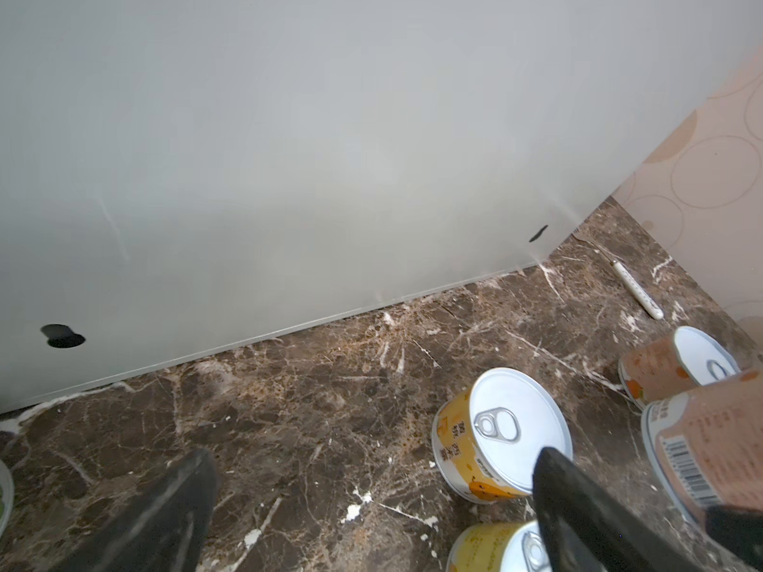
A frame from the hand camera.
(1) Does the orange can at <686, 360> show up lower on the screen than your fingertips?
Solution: No.
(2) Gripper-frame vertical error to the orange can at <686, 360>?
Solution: Down: 4.0 inches.
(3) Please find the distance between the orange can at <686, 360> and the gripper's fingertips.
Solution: Approx. 13.8 inches.
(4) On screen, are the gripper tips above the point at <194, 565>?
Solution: Yes.
